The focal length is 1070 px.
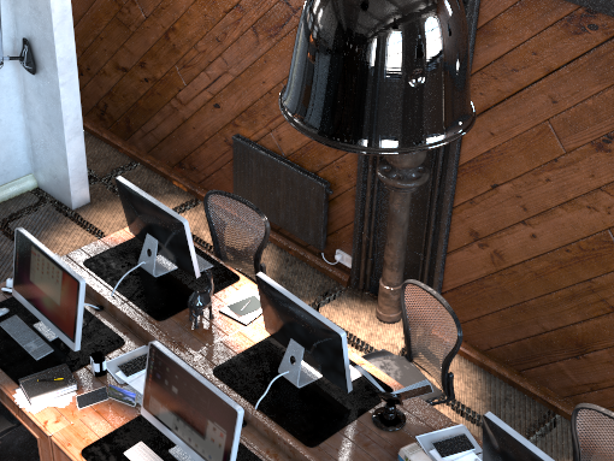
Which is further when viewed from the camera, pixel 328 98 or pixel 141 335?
pixel 141 335

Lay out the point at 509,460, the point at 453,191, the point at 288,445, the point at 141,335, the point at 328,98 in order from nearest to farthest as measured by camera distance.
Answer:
the point at 328,98, the point at 509,460, the point at 288,445, the point at 141,335, the point at 453,191

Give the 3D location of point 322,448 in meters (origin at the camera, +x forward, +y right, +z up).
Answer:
(5.74, 0.08, -1.17)

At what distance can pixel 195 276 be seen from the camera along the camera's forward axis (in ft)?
22.3

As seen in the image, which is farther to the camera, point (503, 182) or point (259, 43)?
point (259, 43)

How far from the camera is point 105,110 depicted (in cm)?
976

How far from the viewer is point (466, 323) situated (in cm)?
746

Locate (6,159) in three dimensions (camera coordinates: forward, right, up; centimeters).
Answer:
(889, -251, 59)

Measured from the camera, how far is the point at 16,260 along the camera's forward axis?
6.46 metres

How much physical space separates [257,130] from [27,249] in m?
2.50

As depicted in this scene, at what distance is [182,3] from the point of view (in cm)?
833

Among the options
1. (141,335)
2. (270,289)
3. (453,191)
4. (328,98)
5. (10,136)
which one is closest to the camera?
(328,98)

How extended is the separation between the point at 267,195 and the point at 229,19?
4.53 feet

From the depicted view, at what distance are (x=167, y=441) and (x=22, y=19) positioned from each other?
4.03 metres

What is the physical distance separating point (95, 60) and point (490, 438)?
573 centimetres

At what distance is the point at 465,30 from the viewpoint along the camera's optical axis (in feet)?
7.54

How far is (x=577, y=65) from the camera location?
6014 millimetres

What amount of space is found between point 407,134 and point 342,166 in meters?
5.47

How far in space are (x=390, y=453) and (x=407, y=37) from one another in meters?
3.88

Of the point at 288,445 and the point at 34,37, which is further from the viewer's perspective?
the point at 34,37

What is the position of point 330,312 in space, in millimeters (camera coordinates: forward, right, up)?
(7901, 173, -606)

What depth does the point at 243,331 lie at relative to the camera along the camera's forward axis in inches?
257

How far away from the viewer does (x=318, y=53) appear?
7.43 feet
